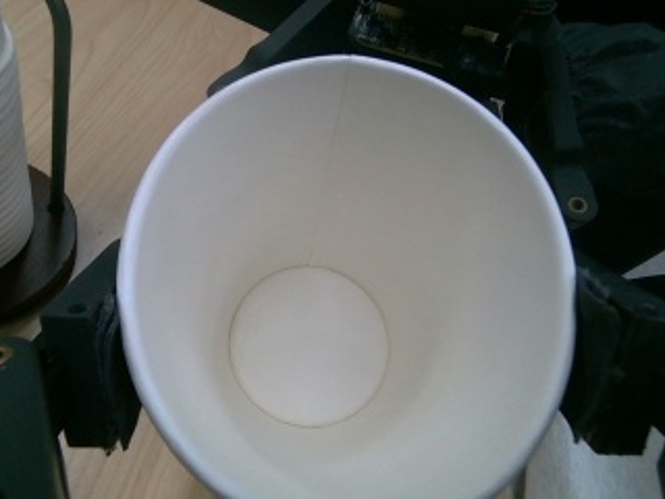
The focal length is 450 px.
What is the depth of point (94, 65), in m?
0.346
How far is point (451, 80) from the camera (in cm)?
13.9
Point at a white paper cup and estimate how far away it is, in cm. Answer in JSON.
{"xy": [346, 269], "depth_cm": 11.4}
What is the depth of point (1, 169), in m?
0.179
